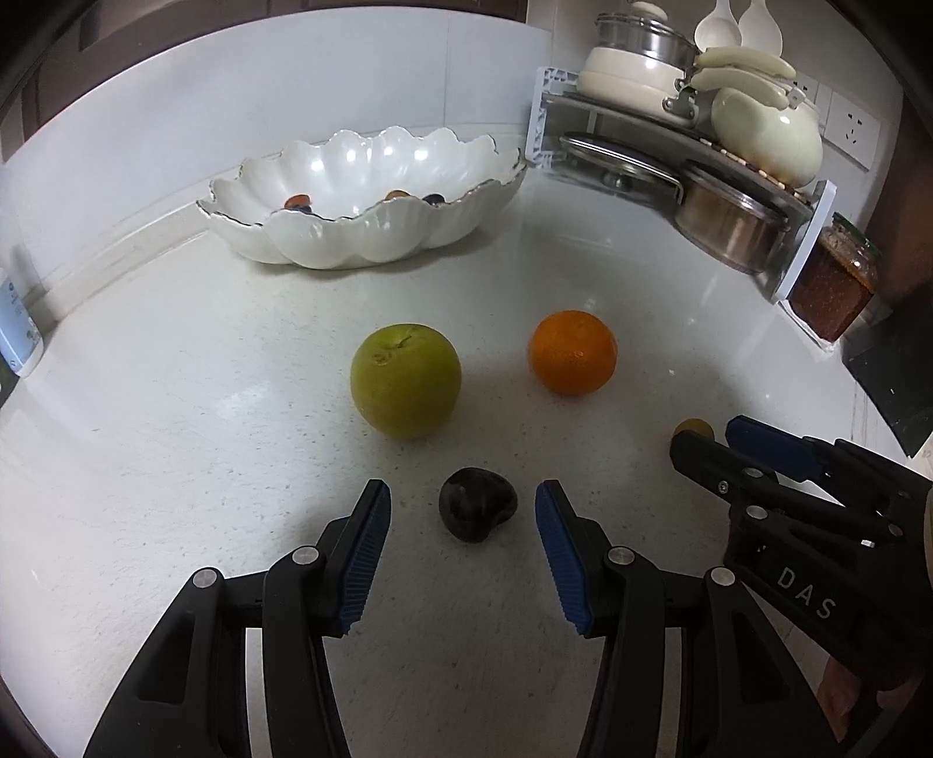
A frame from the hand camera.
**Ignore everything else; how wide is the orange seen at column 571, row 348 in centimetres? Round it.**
4

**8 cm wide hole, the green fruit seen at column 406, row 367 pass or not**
yep

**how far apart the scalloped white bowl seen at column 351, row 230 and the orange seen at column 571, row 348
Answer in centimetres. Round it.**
14

